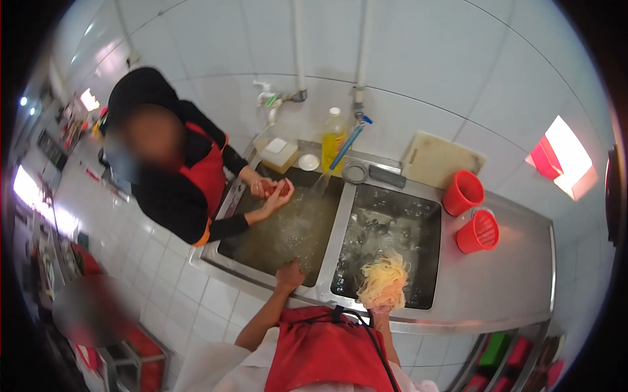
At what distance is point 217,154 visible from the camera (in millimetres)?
623

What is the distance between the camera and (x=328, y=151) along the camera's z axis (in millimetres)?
731

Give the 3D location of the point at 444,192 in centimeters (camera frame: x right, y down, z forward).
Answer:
(57.2, -1.5, 75.2)

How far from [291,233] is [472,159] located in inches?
34.01

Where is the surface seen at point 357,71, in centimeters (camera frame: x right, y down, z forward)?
(13.5, -39.4, 53.6)

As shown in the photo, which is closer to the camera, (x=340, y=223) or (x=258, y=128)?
(x=340, y=223)

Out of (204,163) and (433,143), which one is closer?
(204,163)

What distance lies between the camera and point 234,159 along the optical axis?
0.73 meters

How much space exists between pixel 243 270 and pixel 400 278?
52.1 centimetres

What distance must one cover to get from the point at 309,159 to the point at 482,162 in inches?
30.28

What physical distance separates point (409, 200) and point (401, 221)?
0.381 ft

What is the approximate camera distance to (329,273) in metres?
0.65

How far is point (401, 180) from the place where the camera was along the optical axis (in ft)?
2.65

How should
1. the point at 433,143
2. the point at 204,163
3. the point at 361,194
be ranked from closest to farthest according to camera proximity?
the point at 204,163
the point at 433,143
the point at 361,194

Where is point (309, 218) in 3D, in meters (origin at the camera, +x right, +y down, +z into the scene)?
(-0.022, 0.101, 0.915)

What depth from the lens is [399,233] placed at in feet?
2.95

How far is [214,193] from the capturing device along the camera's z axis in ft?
2.15

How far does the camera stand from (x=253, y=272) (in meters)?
0.63

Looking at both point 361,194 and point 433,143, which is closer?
point 433,143

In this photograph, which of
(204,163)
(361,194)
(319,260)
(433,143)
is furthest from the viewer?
(361,194)

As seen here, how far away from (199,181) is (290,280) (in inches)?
16.70

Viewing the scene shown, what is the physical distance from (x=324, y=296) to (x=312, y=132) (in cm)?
65.1

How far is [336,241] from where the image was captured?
2.310ft
